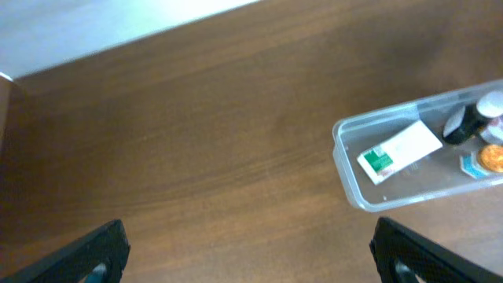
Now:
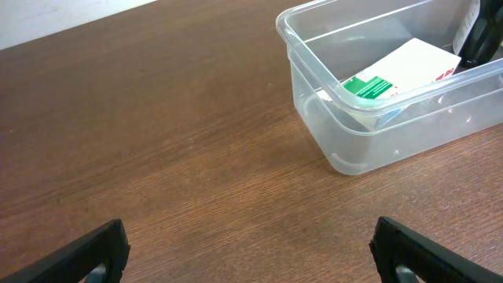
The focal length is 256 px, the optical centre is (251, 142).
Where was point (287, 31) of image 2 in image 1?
[338, 139]
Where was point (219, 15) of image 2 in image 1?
[282, 44]
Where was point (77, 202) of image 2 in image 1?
[204, 198]
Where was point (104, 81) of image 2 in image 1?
[199, 102]
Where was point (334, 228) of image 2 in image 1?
[343, 235]
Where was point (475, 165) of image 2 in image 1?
[425, 212]
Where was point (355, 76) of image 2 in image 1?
[374, 150]
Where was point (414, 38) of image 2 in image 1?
[420, 120]
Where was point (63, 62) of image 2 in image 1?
[161, 75]
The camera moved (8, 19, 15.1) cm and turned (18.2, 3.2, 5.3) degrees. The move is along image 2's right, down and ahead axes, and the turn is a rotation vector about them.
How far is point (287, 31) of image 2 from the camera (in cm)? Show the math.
Same point in image 1: (338, 139)
Lens distortion: small
Corrected for the turn = (338, 139) rotated by (-18.2, -3.2, -5.3) degrees = (329, 214)
Shift in y = 214 − 31 = 183 px
Pixels from centre = 214 − 142 = 72 px
Depth = (focal length × move down − pixels from centre × move ahead) / shift = (256 × 19 − 72 × 15.1) / 183 = (4864 − 1087.2) / 183 = 3776.8 / 183 = 20.6 cm
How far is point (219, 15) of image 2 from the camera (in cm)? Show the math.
Same point in image 1: (282, 44)
Lens distortion: small
Corrected for the turn = (282, 44) rotated by (-18.2, -3.2, -5.3) degrees = (261, 128)
Shift in y = 128 − 15 = 113 px
Pixels from centre = 128 − 142 = -14 px
Depth = (focal length × move down − pixels from centre × move ahead) / shift = (256 × 19 − (-14) × 15.1) / 113 = (4864 − (-211.4)) / 113 = 5075.4 / 113 = 44.9 cm
